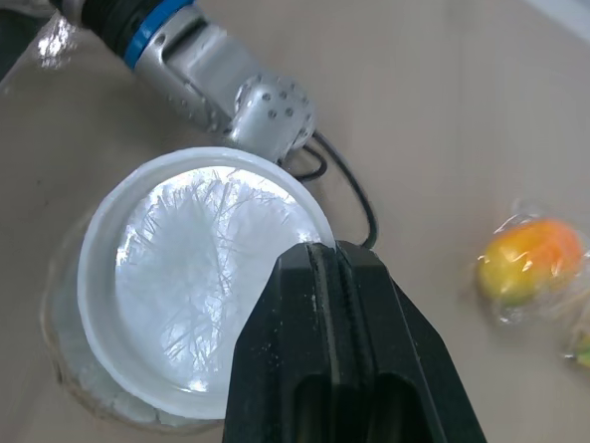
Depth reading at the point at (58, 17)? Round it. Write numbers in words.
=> Twenty-eight centimetres.
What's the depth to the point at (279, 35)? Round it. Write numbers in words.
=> Thirty-five centimetres.
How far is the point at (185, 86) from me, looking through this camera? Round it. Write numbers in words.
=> Twenty-three centimetres.
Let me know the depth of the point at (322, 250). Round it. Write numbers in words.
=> Nine centimetres.
